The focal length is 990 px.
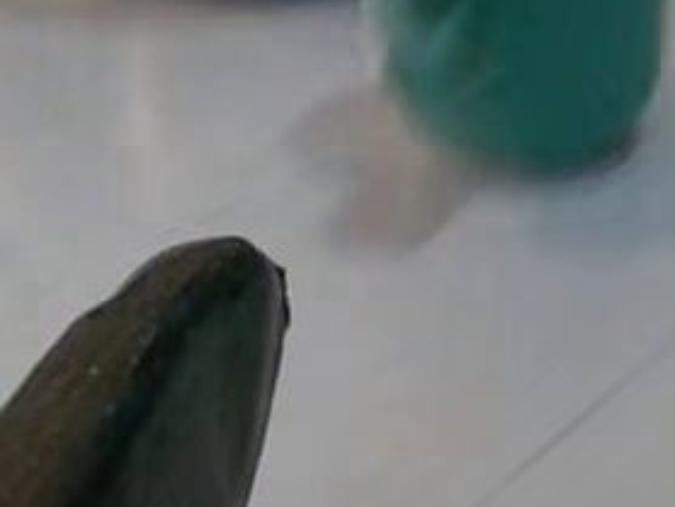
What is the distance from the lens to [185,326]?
81 millimetres

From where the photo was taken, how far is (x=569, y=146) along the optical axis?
9.56 inches

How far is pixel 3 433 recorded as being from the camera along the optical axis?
0.07 meters

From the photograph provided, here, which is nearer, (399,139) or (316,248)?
(316,248)

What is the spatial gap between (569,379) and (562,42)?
0.276 ft

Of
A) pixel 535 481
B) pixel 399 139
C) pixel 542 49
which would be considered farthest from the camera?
pixel 399 139

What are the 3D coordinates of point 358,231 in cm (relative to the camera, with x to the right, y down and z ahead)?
(0.6, -0.5, 23.6)

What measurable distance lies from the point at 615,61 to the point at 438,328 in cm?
8.5

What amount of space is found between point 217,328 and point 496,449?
9.3 centimetres

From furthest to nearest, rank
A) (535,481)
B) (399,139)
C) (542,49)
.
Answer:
(399,139)
(542,49)
(535,481)

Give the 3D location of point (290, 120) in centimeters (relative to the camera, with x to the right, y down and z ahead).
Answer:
(-1.3, -4.0, 30.0)

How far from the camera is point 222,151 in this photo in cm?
28.6

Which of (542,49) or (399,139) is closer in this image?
(542,49)

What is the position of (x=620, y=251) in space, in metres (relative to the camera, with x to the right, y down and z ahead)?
(0.063, -0.001, 0.216)

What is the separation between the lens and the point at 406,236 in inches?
9.15

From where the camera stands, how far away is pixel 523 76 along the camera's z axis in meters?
0.22

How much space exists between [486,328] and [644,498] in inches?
2.12

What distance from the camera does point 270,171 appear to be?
0.27 metres

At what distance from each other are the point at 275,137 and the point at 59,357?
21.7 centimetres

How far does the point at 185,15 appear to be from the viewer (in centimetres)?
41.0

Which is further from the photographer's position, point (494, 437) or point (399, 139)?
point (399, 139)

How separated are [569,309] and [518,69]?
0.06 metres

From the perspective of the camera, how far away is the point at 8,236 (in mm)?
256
